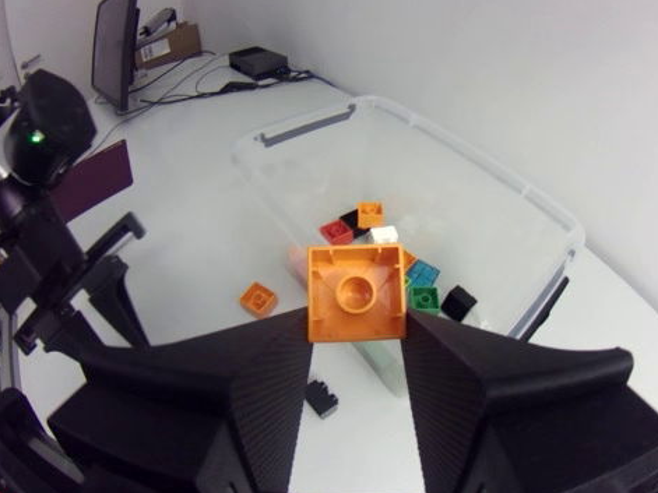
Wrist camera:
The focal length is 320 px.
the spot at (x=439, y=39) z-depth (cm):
48
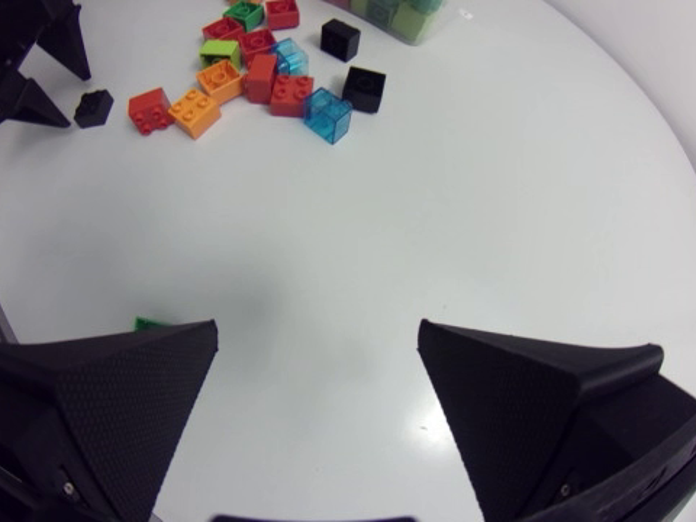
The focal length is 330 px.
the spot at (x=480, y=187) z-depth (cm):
26
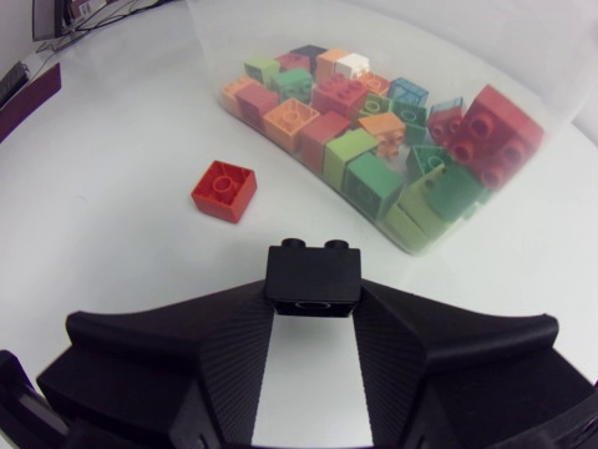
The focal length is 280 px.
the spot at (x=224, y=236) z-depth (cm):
18
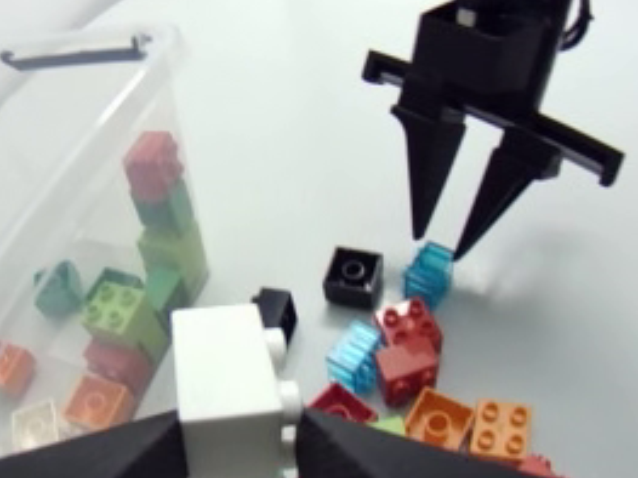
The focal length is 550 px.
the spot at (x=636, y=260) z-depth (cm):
35
